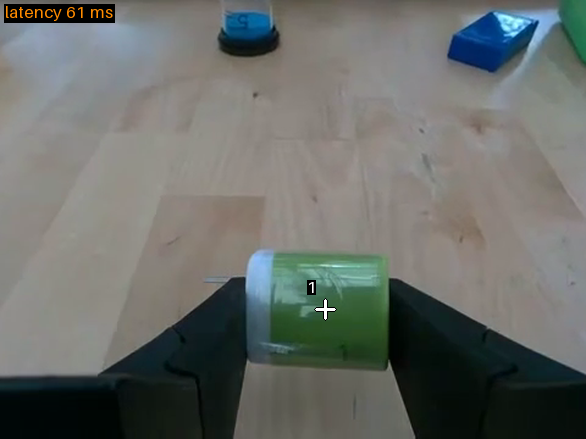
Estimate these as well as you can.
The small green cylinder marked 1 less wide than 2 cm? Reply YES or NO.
NO.
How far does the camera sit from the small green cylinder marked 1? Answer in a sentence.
The estimated depth of the small green cylinder marked 1 from the camera is 8.5 cm.
